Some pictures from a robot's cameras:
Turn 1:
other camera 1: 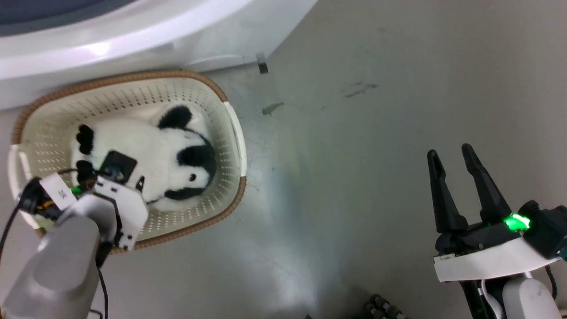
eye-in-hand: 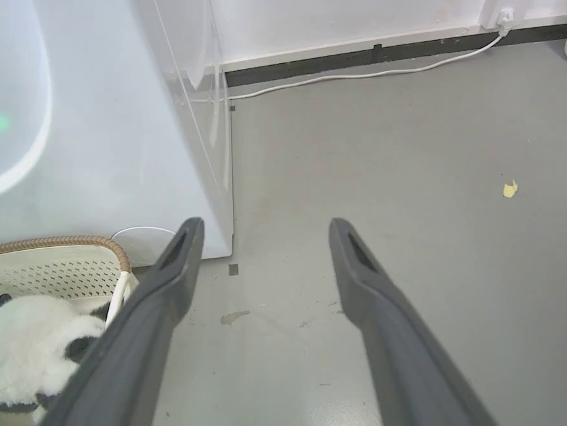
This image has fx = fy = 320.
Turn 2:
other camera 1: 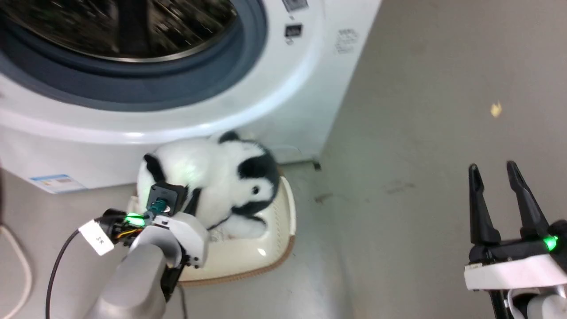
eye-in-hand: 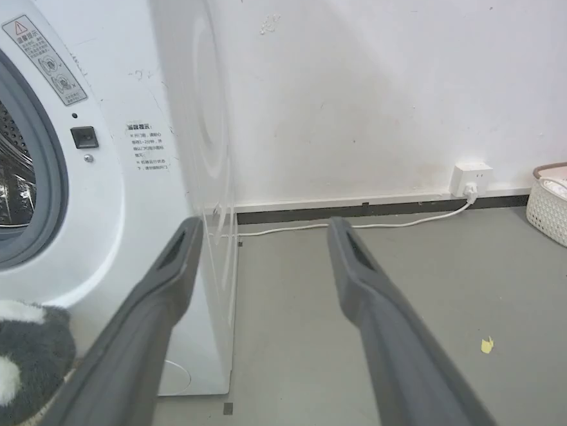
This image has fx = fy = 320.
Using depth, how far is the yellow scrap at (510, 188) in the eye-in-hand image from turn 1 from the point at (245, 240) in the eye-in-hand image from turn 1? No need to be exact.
49 centimeters
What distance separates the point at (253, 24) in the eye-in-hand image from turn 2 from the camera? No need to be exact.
71 centimeters
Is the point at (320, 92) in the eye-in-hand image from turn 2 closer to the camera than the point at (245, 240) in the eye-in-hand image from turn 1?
No
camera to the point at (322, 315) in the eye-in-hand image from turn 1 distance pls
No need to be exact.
48 centimeters
